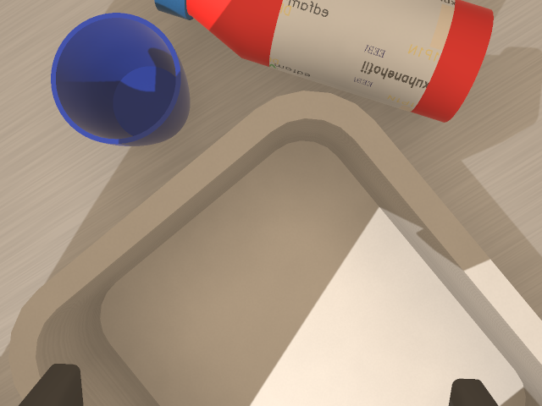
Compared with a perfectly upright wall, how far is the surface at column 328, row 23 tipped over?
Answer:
~73°
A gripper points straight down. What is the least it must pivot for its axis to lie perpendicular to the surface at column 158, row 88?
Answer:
~0°
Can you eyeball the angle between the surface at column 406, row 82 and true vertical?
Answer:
~42°
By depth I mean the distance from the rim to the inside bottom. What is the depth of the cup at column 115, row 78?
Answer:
~5 centimetres
